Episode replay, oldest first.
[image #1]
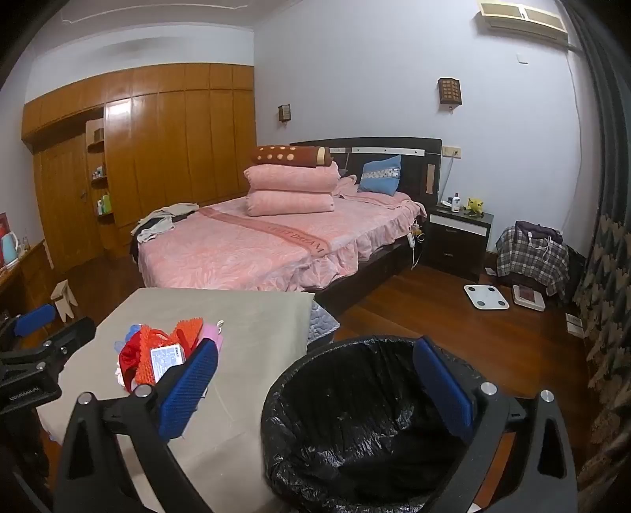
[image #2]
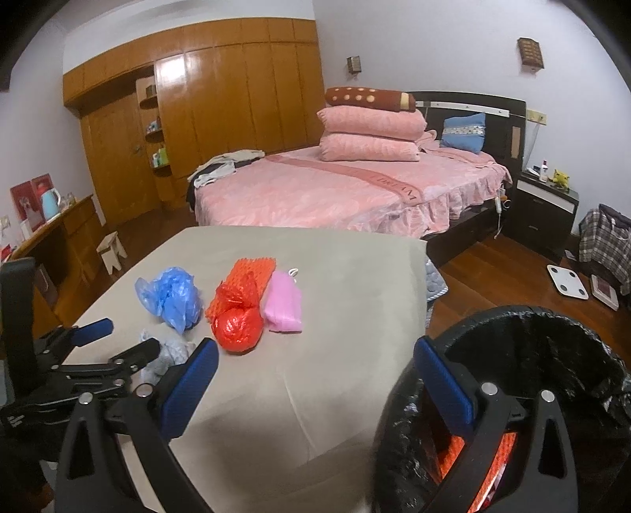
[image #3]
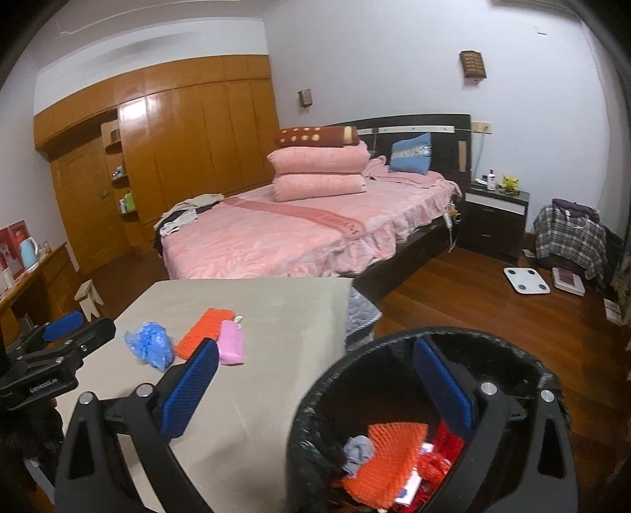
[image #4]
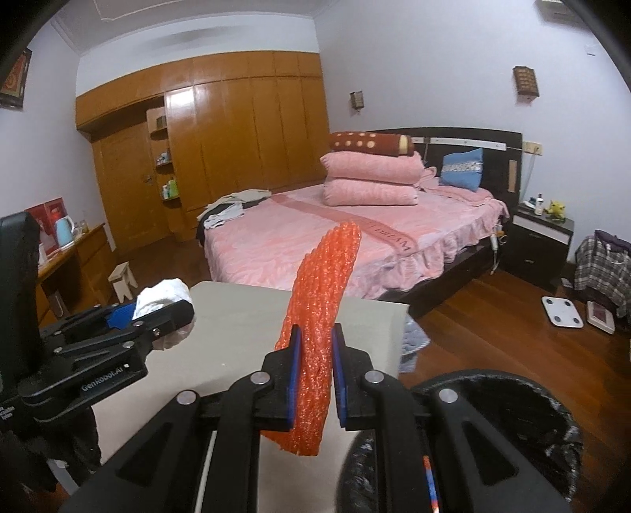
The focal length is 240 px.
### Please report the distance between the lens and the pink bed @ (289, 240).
Approx. 1.05 meters.

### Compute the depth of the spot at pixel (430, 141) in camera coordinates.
Approx. 1.91 meters.

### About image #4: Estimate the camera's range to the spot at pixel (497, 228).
Approx. 1.30 meters.

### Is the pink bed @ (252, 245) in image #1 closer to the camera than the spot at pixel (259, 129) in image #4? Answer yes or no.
Yes.

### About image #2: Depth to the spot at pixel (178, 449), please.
Approx. 0.15 meters.

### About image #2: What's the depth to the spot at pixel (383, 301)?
Approx. 0.29 meters.

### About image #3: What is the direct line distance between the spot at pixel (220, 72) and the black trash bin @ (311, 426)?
Approx. 3.90 meters.

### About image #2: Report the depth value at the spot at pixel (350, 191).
Approx. 0.84 meters.

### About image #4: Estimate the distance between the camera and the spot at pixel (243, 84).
Approx. 2.46 meters.

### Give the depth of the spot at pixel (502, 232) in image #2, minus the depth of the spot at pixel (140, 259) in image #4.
-1.24 meters.

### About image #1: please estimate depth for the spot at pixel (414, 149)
Approx. 1.82 meters.

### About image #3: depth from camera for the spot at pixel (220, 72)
Approx. 2.38 meters.

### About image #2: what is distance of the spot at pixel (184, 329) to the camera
Approx. 0.26 meters.

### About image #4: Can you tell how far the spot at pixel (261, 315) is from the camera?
Approx. 0.52 meters.

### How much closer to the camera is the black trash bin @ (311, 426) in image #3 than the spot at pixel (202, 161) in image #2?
2.41 meters.

